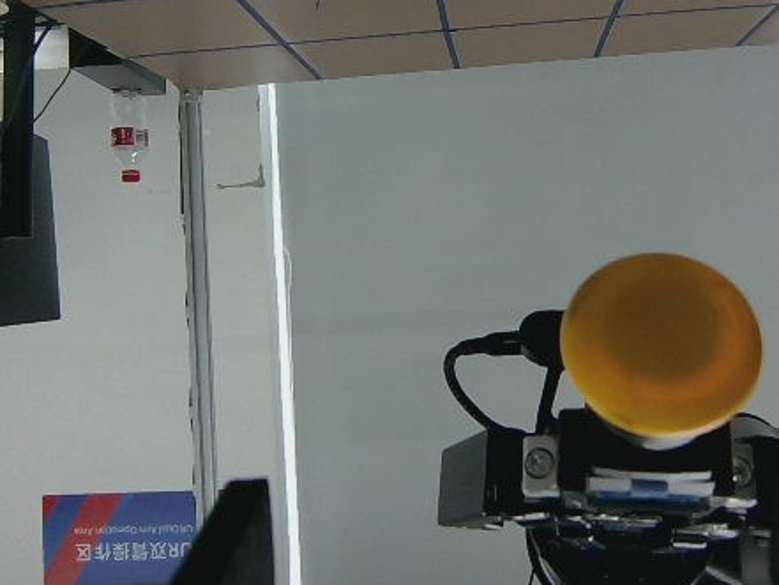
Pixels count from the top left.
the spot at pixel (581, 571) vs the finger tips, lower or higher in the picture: lower
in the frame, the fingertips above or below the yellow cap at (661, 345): below
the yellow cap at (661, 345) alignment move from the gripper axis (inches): 1.2 to the right; 1.1 up
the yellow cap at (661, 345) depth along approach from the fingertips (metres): 0.010
